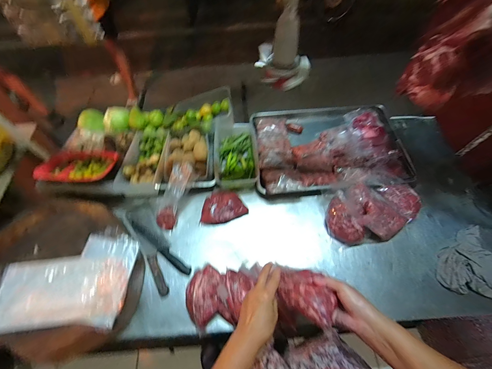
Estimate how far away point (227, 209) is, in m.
0.771
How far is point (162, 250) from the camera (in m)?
0.740
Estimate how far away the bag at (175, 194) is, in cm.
77.0
